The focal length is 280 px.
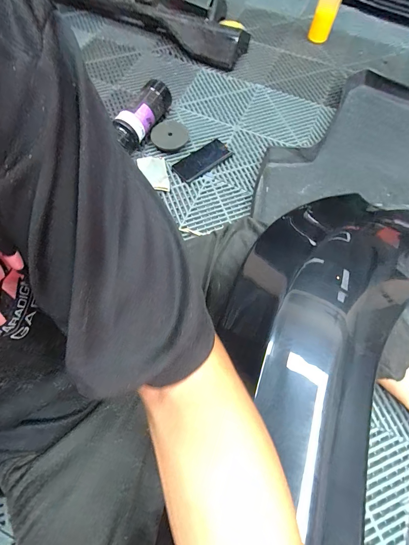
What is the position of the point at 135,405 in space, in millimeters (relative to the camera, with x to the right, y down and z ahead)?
(-92, 178, 379)

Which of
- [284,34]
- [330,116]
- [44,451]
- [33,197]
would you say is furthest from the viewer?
[284,34]

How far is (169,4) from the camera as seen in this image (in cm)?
96.5

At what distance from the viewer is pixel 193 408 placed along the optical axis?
17.6cm

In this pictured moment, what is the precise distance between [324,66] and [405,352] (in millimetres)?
918

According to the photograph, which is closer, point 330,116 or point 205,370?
point 205,370

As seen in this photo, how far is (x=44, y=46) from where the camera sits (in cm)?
12.0

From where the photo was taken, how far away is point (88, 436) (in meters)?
0.36

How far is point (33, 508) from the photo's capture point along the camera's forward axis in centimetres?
31.6

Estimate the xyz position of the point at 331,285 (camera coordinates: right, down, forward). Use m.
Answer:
(0.257, 0.026, 0.572)

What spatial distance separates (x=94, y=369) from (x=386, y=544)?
0.60m

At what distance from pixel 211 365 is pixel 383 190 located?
0.74m

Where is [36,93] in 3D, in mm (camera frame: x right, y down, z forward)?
(-72, -77, 122)

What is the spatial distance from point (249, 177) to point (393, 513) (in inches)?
28.86

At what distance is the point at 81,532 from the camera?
0.30 metres

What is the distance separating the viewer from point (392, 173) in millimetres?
767

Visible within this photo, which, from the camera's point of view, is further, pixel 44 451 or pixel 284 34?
pixel 284 34

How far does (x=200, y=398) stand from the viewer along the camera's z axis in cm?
17.7

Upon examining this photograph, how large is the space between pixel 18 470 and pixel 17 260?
32.6cm

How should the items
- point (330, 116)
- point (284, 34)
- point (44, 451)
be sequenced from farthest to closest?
point (284, 34), point (330, 116), point (44, 451)

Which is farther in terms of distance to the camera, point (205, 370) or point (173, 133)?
point (173, 133)

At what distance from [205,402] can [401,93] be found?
107.2 centimetres

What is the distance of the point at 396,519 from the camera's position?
0.47 m
